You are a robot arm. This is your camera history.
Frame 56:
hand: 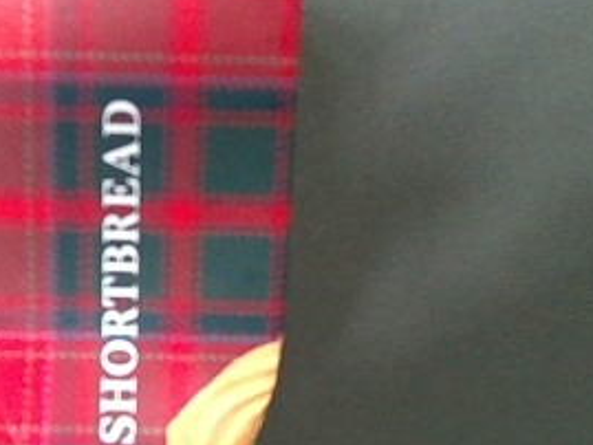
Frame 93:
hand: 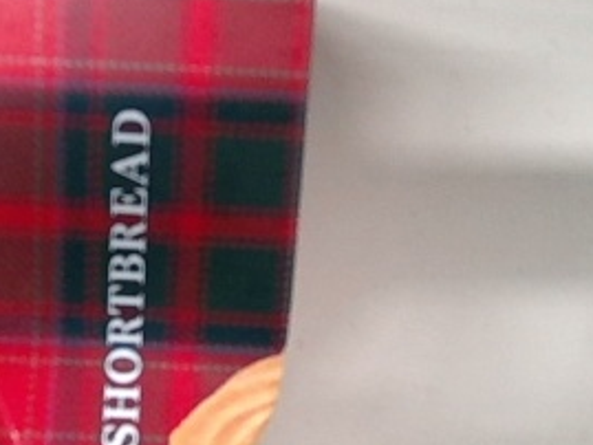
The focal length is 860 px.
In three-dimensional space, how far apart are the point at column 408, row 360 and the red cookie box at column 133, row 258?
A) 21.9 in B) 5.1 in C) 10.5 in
B
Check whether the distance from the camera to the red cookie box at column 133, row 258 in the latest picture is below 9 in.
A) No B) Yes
B
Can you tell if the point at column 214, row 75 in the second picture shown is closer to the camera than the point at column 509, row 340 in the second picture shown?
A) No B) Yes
B
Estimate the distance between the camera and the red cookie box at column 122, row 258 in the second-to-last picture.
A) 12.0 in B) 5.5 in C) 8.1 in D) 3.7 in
D
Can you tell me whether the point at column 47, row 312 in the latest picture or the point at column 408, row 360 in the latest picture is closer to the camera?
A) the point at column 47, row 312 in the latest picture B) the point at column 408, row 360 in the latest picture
A
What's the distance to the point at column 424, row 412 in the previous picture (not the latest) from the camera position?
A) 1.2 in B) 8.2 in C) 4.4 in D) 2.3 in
B
